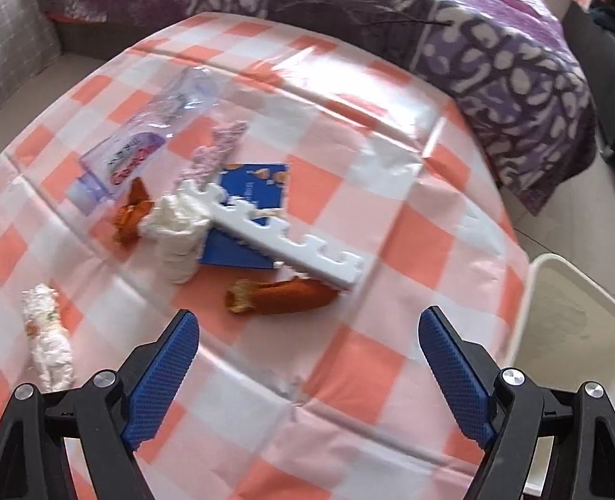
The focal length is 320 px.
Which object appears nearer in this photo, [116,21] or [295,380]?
[295,380]

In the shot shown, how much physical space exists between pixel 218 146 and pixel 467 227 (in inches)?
9.35

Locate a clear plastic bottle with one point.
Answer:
(145, 141)

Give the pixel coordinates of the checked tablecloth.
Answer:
(367, 384)

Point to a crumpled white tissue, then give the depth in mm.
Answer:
(48,337), 174 mm

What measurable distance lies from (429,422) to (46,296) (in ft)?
0.993

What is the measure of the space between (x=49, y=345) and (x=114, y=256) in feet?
0.315

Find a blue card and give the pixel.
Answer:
(254, 198)

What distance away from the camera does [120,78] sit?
33.3cm

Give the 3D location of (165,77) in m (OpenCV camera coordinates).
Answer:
(-0.179, -0.213, 0.328)

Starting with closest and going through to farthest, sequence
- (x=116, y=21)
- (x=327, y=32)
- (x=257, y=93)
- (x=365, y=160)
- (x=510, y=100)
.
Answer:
(x=365, y=160), (x=257, y=93), (x=510, y=100), (x=327, y=32), (x=116, y=21)

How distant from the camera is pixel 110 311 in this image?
212 mm

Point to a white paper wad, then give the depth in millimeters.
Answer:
[176,234], 192 millimeters

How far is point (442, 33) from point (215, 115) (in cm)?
33.5

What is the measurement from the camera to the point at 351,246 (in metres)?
0.245

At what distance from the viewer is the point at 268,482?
0.169 meters

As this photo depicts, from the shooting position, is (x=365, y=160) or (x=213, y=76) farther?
(x=213, y=76)

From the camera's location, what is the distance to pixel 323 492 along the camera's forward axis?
0.168m

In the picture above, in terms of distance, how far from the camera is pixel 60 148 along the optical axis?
0.280m

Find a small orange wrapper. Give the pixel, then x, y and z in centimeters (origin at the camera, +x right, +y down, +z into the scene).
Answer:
(132, 213), at (-14.3, -2.8, 23.1)

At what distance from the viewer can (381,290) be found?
231mm

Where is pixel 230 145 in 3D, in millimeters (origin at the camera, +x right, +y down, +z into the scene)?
(-71, -95, 274)

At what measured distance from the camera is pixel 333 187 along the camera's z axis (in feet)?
0.885
